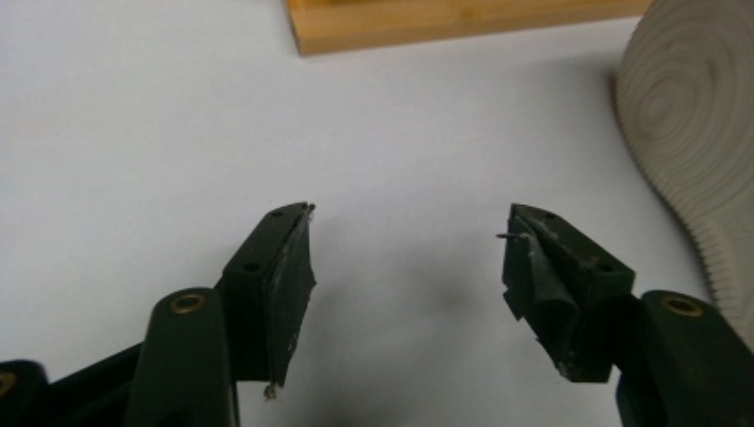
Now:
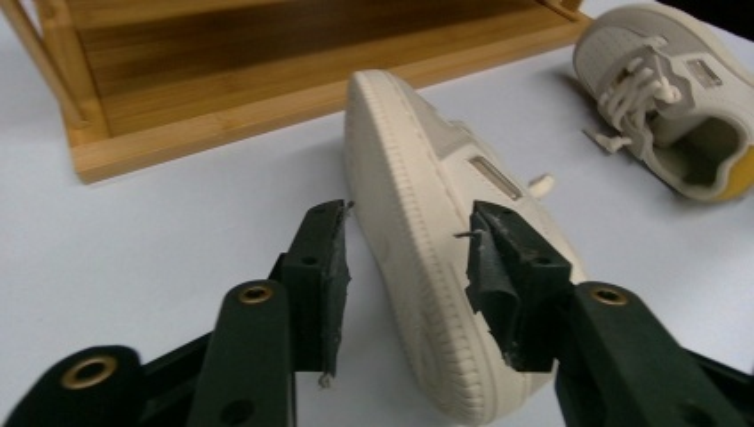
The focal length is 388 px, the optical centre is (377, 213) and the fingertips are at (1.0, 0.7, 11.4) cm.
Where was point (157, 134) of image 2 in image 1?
[382, 11]
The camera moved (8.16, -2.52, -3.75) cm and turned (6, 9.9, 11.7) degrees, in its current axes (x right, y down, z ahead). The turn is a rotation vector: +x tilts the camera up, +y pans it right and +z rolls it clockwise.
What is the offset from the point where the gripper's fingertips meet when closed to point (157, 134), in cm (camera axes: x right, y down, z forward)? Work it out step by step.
Same point in image 1: (382, 11)
Lens distortion: small
With the camera's turn undone = (382, 11) rotated by (-6, -9.9, -11.7) degrees = (280, 66)
Parallax in x = 280 - 157 = 123 px
Pixels from centre = 280 - 377 = -97 px
Depth = (focal length × move right - pixels from centre × move ahead) / parallax = (388 × 8.16 - (-97) × (-3.75)) / 123 = (3166.08 - 363.75) / 123 = 2802.33 / 123 = 22.8 cm
Right of the camera ≈ -13.1 cm
Down from the camera ≈ -4.7 cm
Offset = (right, down, depth) - fingertips = (-13.1, -4.7, 22.8) - (1.0, 0.7, 11.4) = (-14.1, -5.4, 11.4) cm
Between the fingers? no
